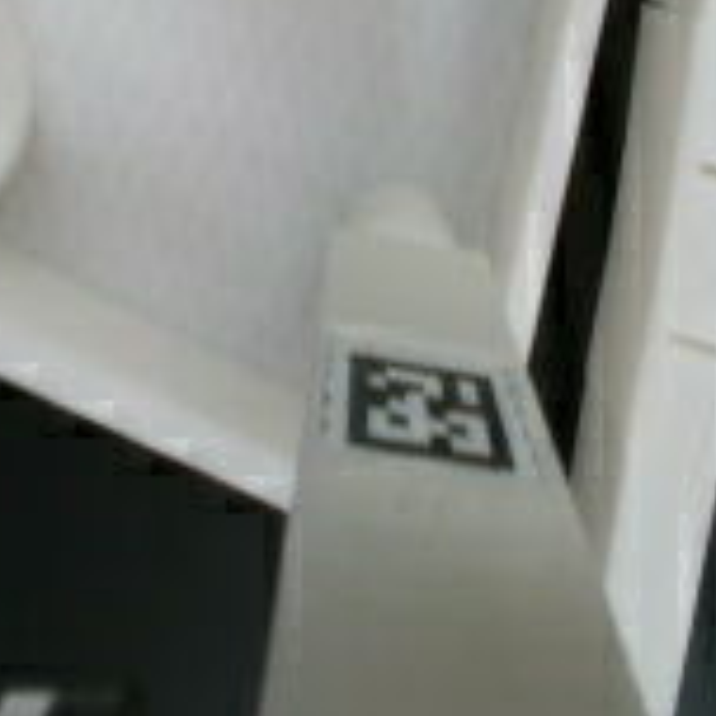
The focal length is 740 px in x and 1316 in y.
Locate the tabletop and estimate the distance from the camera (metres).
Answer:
[228, 73], 0.171 metres

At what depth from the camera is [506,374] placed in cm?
10.8

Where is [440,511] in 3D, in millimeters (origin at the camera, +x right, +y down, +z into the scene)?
(9, 10, 82)

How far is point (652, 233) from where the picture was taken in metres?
0.152

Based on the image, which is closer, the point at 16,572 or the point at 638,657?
the point at 638,657

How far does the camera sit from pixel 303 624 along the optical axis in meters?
0.068

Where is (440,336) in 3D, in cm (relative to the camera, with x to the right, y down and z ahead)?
(1.3, -0.2, 11.5)

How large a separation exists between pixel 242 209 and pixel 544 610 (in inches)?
4.70

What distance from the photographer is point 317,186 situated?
0.175m

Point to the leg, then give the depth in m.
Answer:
(440, 544), 0.077 m

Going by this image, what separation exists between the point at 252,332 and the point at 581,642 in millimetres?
124

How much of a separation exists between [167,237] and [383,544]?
116 millimetres

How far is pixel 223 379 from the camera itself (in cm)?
17.6

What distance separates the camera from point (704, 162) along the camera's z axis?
143mm

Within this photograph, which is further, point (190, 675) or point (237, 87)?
point (190, 675)

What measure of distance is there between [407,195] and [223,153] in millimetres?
43

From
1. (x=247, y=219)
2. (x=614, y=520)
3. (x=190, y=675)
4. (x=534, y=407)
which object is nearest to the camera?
(x=534, y=407)

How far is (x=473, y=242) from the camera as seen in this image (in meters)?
0.177

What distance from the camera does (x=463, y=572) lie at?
7.5cm
